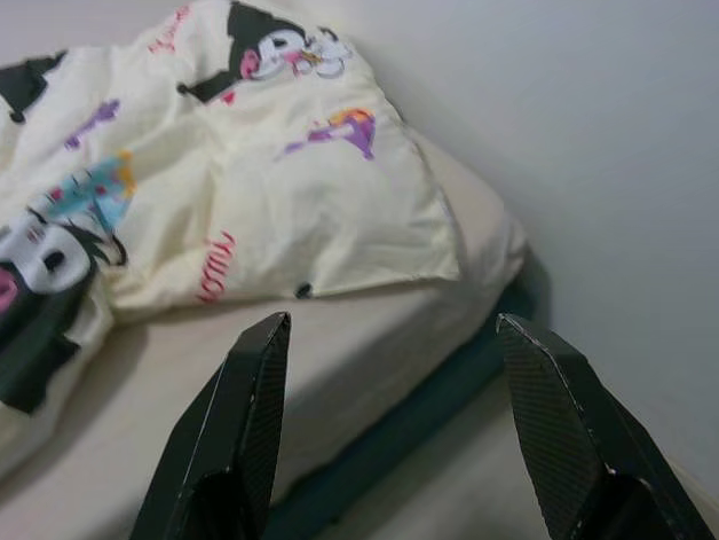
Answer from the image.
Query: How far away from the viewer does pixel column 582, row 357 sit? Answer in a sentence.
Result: It's about 89 millimetres away.
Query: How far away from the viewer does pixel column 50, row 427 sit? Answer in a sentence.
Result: It's about 426 millimetres away.
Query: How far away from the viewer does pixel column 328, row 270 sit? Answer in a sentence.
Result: It's about 495 millimetres away.
